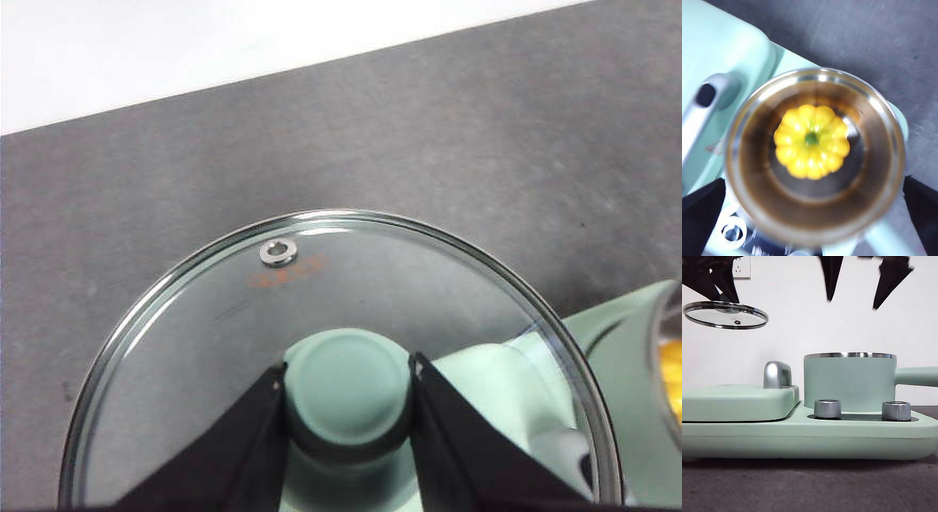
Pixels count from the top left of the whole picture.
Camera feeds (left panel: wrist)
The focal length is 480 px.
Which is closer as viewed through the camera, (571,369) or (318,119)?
(571,369)

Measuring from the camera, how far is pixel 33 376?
362 millimetres

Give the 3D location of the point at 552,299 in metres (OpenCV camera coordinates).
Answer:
(0.174, 0.037, 0.416)

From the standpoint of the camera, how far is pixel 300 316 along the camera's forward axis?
0.510ft

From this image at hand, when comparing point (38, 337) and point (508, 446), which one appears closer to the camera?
point (508, 446)

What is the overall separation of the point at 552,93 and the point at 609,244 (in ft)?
0.641

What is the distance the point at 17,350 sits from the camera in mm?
371

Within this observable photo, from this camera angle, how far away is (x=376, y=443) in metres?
0.098

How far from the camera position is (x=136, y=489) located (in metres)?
0.071

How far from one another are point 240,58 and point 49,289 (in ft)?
0.940

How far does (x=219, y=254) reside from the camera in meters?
0.164

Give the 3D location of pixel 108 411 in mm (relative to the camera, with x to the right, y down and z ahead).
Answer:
(-70, 45, 142)

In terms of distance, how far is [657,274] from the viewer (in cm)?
43.3

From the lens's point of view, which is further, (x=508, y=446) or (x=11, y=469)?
(x=11, y=469)

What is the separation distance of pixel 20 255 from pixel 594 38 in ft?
2.166

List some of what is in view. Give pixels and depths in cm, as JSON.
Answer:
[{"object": "small vent rivet", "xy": [278, 253], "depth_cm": 16.5}]

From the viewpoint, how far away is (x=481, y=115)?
0.520 metres

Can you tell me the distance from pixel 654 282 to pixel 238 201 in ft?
1.249
